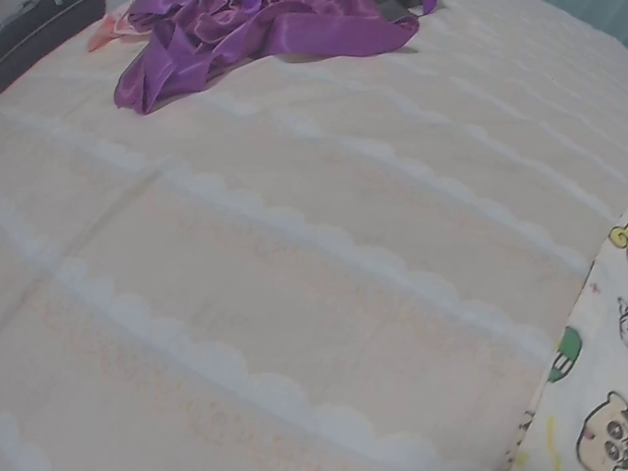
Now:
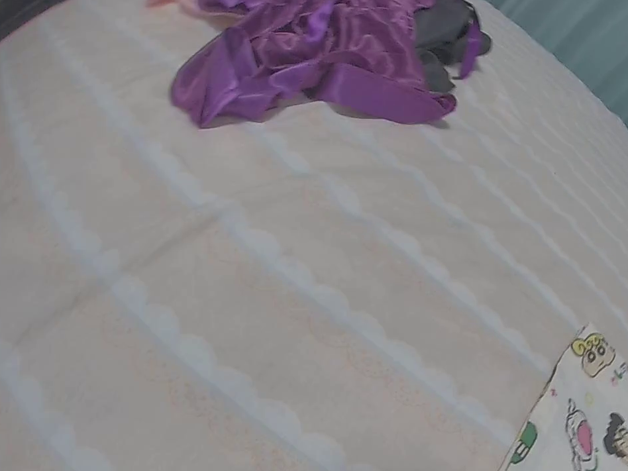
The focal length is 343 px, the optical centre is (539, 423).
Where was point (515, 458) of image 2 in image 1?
[554, 374]
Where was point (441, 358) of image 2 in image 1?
[433, 260]
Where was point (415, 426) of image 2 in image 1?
[404, 346]
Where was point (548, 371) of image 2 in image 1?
[584, 267]
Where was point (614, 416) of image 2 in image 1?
out of view
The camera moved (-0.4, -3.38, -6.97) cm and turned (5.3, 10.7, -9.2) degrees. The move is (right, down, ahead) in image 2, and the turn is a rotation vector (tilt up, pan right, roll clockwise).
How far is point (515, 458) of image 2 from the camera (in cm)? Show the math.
Match in image 1: (554, 374)
Lens distortion: small
Corrected for the turn = (554, 374) rotated by (-5.3, -10.7, 9.2) degrees = (495, 404)
Shift in y = 404 - 458 = -54 px
Pixels from centre = 404 - 423 = -19 px
Depth = (focal length * move down - pixels from centre * move ahead) / shift = (343 * (-3.38) - (-19) * (-6.97)) / (-54) = (-1159.34 - 132.43) / (-54) = -1291.77 / (-54) = 23.9 cm
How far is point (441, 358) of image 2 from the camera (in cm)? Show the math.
Match in image 1: (433, 260)
Lens distortion: too large to triangulate
Depth ~ 22.5 cm
